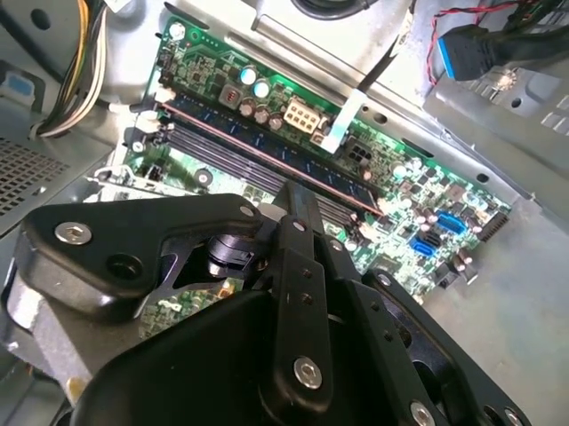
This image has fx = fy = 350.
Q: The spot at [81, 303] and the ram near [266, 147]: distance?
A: Around 5.6 inches.
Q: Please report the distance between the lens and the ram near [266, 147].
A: Around 7.6 inches.
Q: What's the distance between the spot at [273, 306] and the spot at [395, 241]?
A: Around 7.5 inches.
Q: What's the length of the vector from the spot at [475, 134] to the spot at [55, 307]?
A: Around 6.5 inches.
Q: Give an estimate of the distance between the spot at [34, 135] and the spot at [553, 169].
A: Around 9.6 inches.
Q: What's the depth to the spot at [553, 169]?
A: Around 4.4 inches.
